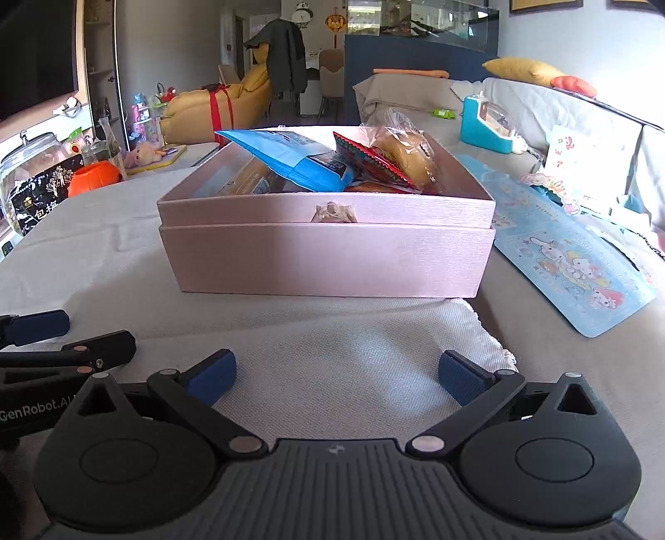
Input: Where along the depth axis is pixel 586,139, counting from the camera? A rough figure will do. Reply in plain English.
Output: Approximately 0.59 m.
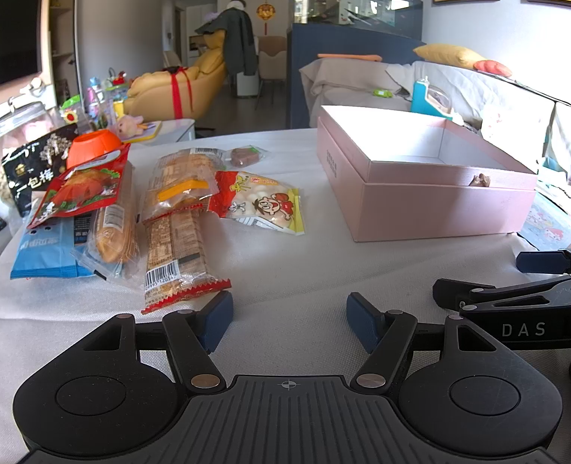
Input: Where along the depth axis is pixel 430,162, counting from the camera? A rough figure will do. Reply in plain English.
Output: Approximately 0.36 m.
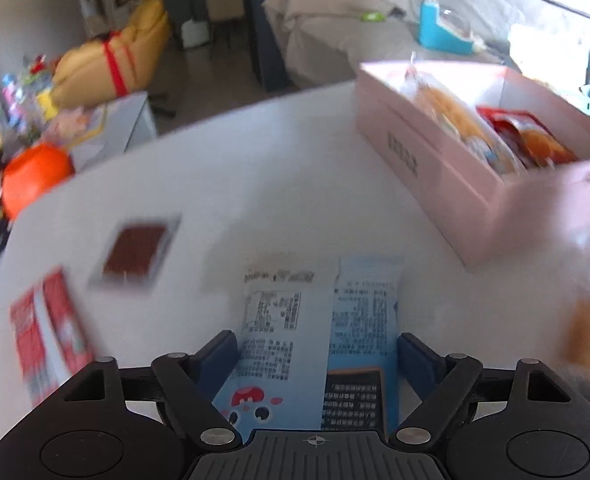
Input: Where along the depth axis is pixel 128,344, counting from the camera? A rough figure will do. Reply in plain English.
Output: Approximately 0.17 m.
